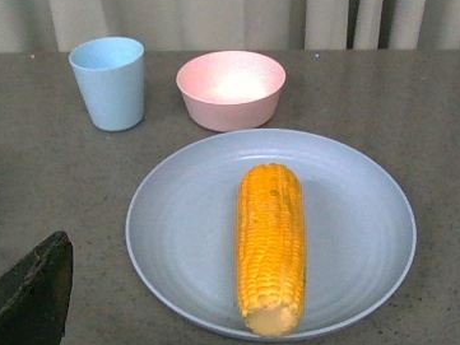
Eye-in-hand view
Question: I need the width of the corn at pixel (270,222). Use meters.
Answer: Around 0.046 meters across.

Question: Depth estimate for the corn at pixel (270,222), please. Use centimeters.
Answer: Maybe 35.0 centimeters.

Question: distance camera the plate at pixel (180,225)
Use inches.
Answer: About 16.6 inches.

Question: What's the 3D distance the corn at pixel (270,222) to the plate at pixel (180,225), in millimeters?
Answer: It comes to 102 millimeters.

